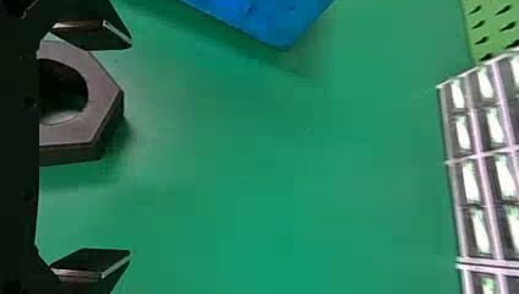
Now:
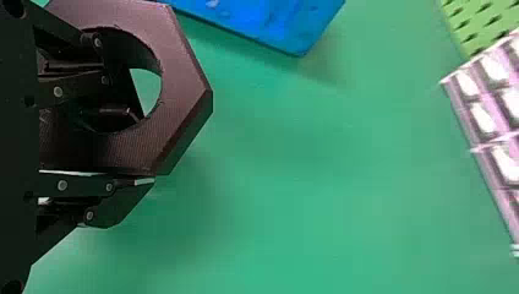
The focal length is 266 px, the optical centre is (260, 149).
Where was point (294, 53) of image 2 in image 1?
[277, 47]
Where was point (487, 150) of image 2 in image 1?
[458, 165]
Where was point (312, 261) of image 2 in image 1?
[250, 254]
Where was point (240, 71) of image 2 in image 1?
[215, 62]
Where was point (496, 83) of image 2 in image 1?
[484, 101]
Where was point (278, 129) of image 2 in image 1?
[243, 125]
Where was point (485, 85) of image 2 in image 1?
[473, 100]
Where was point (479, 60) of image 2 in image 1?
[476, 72]
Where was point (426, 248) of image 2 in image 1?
[367, 252]
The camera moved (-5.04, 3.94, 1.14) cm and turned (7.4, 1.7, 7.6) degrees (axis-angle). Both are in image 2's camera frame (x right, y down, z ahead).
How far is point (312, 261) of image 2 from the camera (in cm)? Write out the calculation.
In image 1: (250, 254)
Lens distortion: small
With the camera's turn undone = (250, 254) rotated by (-7.4, -1.7, -7.6) degrees = (258, 297)
Parallax in x = 258 − 312 = -54 px
Pixels from centre = 258 − 260 = -2 px
Depth = (focal length × move right − pixels from centre × move ahead) / parallax = (266 × (-5.04) − (-2) × 1.14) / (-54) = (-1340.64 − (-2.28)) / (-54) = -1338.36 / (-54) = 24.8 cm
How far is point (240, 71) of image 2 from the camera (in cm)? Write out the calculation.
In image 1: (215, 62)
Lens distortion: small
With the camera's turn undone = (215, 62) rotated by (-7.4, -1.7, -7.6) degrees = (200, 105)
Parallax in x = 200 − 240 = -40 px
Pixels from centre = 200 − 260 = -60 px
Depth = (focal length × move right − pixels from centre × move ahead) / parallax = (266 × (-5.04) − (-60) × 1.14) / (-40) = (-1340.64 − (-68.4)) / (-40) = -1272.24 / (-40) = 31.8 cm
